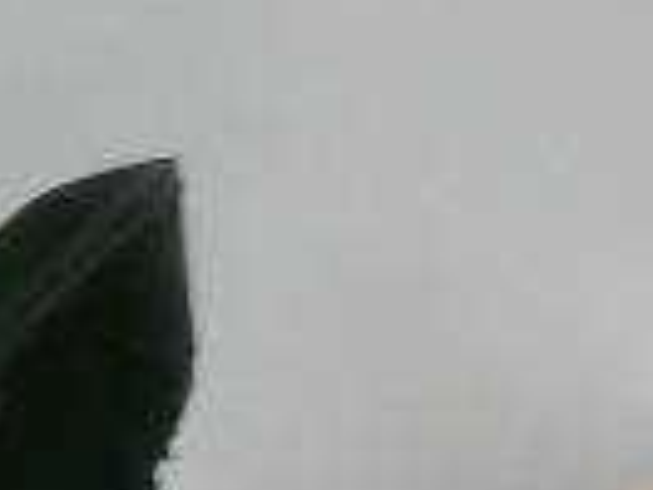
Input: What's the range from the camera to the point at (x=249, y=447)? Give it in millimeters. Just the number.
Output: 359
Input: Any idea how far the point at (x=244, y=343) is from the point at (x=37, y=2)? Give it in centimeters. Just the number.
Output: 23.4
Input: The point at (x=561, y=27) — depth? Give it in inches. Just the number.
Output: 19.0
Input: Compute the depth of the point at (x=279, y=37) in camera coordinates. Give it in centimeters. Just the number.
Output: 49.7
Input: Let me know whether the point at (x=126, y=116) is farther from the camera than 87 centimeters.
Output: No
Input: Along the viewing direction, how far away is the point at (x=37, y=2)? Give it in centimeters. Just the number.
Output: 53.2
